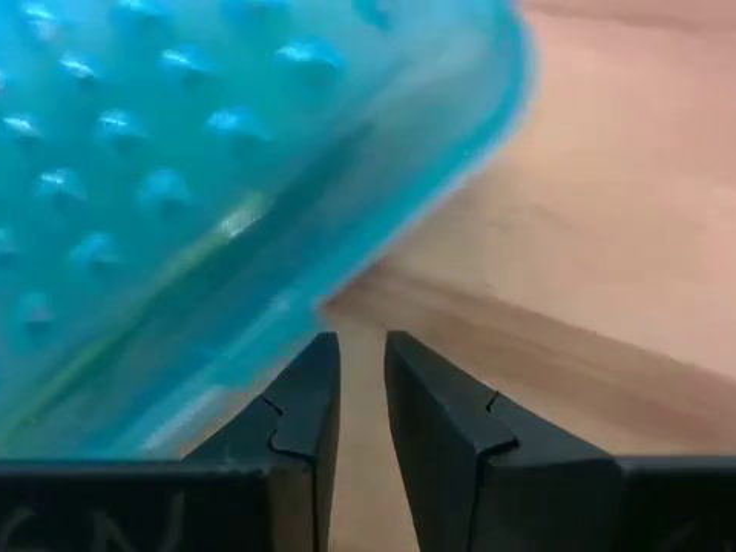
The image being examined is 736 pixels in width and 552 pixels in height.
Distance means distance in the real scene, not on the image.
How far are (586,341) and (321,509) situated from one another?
0.086 meters

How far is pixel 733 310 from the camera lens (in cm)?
12.3

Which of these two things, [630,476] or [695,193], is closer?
[630,476]

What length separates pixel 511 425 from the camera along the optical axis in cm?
6.8

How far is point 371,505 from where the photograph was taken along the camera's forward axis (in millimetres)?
131

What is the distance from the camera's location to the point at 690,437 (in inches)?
4.74

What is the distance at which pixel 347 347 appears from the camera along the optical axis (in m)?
0.139

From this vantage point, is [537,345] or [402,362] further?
[537,345]

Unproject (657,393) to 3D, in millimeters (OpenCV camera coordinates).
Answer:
(68, 28, 123)

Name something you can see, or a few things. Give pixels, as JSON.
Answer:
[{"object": "lid", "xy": [197, 253]}]

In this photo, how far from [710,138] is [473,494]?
0.114 m

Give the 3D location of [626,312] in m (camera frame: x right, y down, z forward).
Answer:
(0.063, 0.009, 0.127)

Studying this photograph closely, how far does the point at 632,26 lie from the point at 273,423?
0.455 feet

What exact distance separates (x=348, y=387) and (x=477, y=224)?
2.21 inches

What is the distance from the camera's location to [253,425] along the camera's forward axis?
0.064 metres

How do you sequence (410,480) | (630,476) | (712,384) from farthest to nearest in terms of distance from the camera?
(712,384), (410,480), (630,476)

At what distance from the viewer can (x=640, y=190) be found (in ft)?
0.429

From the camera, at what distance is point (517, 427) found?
0.068m
